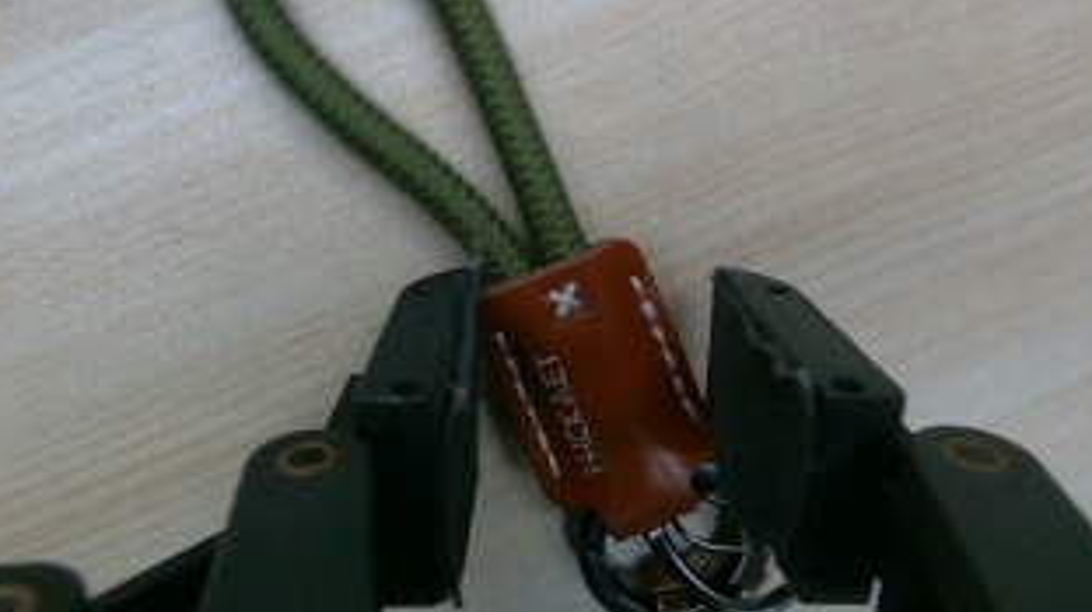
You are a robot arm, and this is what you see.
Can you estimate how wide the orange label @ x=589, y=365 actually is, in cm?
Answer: 2.2 centimetres.
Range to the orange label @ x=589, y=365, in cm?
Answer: 9.1 centimetres.
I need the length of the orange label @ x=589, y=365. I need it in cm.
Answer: 3.5 centimetres.
